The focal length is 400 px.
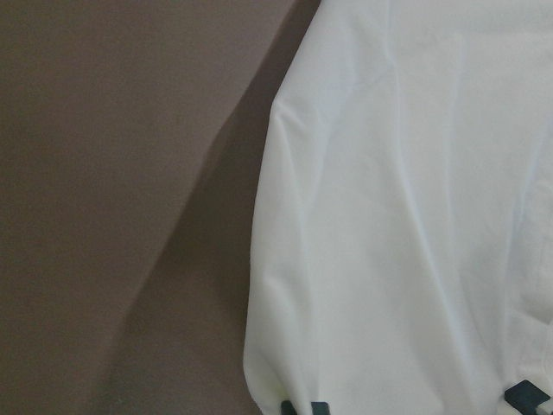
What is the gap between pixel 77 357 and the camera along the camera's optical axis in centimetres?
16.5

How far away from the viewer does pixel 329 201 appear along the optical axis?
22.5 centimetres

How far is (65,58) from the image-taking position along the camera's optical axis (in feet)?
0.54

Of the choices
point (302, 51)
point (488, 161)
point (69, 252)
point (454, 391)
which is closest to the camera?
point (69, 252)

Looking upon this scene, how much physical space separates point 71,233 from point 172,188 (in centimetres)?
4.6

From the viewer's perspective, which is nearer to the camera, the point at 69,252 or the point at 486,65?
the point at 69,252

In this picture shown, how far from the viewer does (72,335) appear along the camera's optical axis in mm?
165

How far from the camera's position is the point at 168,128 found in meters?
0.18

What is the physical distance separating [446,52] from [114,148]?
230mm

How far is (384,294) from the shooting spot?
24.3 centimetres

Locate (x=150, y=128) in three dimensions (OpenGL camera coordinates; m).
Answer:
(-0.057, 0.037, -0.182)

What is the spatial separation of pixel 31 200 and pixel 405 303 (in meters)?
0.21

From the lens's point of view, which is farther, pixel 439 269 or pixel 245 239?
pixel 439 269

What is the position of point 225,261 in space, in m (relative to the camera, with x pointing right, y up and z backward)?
(-0.025, -0.025, -0.198)

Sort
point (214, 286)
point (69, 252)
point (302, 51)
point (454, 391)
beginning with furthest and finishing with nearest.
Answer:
point (454, 391) → point (302, 51) → point (214, 286) → point (69, 252)

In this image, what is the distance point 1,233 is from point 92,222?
33mm

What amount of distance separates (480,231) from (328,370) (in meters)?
0.16

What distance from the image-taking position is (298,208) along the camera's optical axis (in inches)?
7.70

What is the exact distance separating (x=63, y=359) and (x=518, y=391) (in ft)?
1.03

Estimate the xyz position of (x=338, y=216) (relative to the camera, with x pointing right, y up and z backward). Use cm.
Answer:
(3.5, -0.4, -22.8)

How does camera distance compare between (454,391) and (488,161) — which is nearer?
(454,391)

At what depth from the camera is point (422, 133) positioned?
0.27 meters

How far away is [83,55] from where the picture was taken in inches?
6.65
